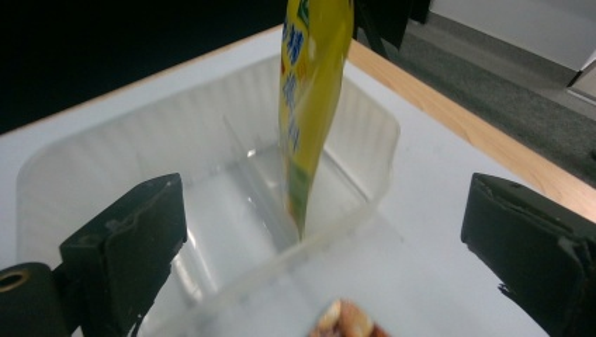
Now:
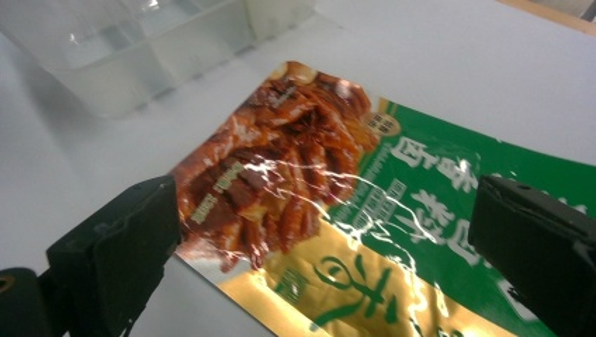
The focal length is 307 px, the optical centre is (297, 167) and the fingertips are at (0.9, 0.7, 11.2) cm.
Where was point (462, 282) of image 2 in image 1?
out of view
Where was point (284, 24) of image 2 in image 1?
[341, 233]
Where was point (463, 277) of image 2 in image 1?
out of view
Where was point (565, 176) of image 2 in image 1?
out of view
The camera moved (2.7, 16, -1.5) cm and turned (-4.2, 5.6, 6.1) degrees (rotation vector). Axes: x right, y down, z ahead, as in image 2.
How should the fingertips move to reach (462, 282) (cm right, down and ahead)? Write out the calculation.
Match in image 1: out of view, so can't triangulate
Depth: about 14.5 cm
Right of the camera = (x - centre x) * depth / focal length = (462 - 297) * 14.5 / 307 = 7.8 cm
Down from the camera = (y - centre y) * depth / focal length = (282 - 167) * 14.5 / 307 = 5.4 cm
From the fingertips = (right, down, depth) - fingertips = (7.8, 5.4, 14.5) - (0.9, 0.7, 11.2) = (6.9, 4.7, 3.3) cm
Between the fingers? no
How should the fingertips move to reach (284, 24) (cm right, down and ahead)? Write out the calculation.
Match in image 1: (341, 233)
Lens distortion: small
With the camera's turn undone = (341, 233) rotated by (4.2, -5.6, -6.1) degrees = (316, 206)
Parallax in y = 206 - 24 = 182 px
Pixels from centre = 206 - 167 = 39 px
Depth = (focal length * move down - pixels from centre * move ahead) / parallax = (307 * 16 - 39 * (-1.5)) / 182 = (4912 - (-58.5)) / 182 = 4970.5 / 182 = 27.3 cm
Right of the camera: about -1.1 cm
Down from the camera: about -12.9 cm
From the fingertips = (right, down, depth) - fingertips = (-1.1, -12.9, 27.3) - (0.9, 0.7, 11.2) = (-2.0, -13.6, 16.1) cm
Between the fingers? no
